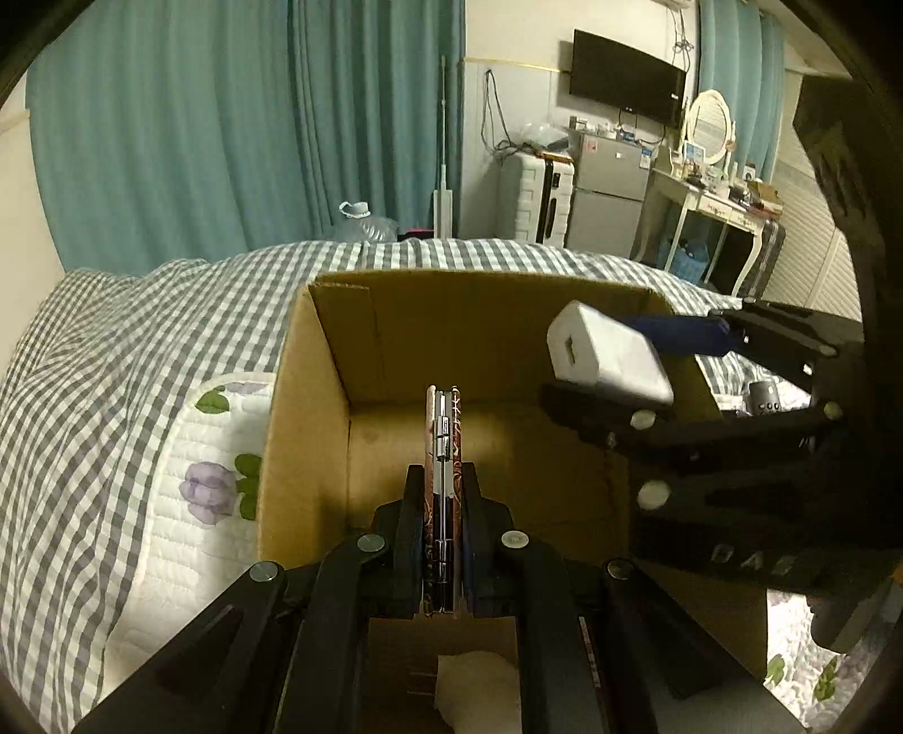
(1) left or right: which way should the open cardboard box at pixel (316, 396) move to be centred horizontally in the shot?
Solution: right
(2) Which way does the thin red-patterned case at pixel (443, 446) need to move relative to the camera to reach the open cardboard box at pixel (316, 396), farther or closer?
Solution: farther
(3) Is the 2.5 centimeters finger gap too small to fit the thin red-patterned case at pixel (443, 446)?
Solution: no
